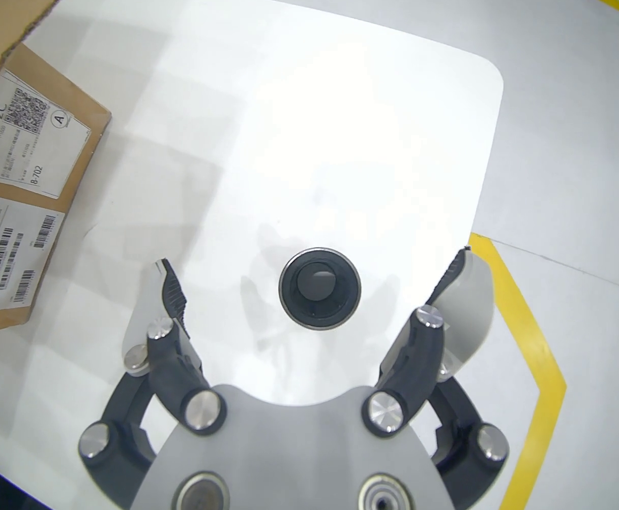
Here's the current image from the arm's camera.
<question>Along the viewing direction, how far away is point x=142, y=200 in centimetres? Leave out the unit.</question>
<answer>22.8</answer>
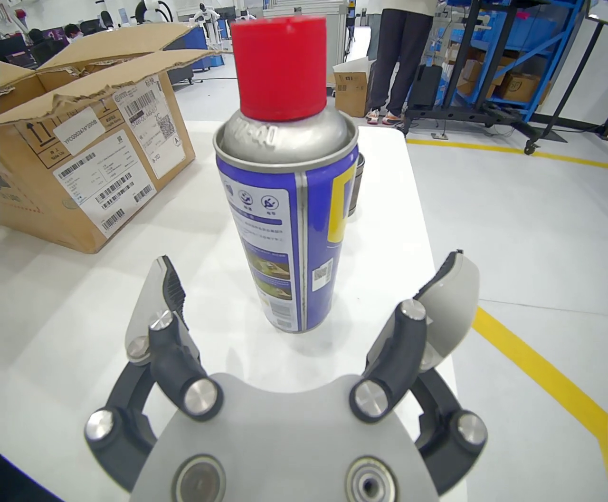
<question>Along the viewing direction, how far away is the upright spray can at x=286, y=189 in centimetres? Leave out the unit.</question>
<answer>8.8</answer>
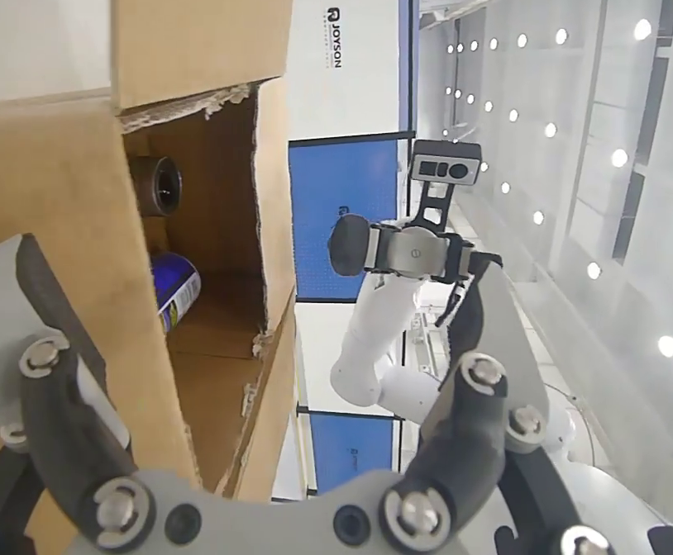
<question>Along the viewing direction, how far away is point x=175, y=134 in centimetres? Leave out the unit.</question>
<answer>37.0</answer>
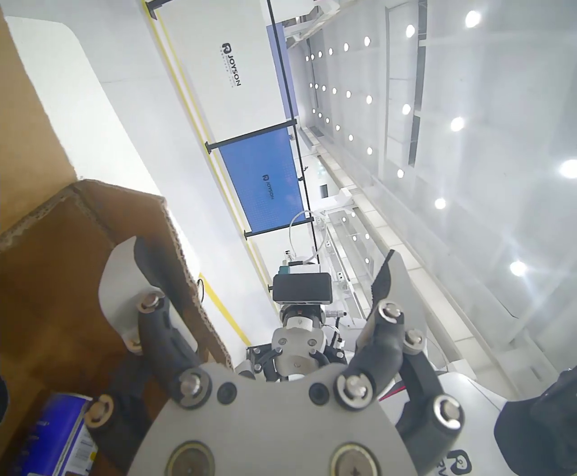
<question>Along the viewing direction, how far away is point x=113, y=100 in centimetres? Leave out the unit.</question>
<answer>130.0</answer>
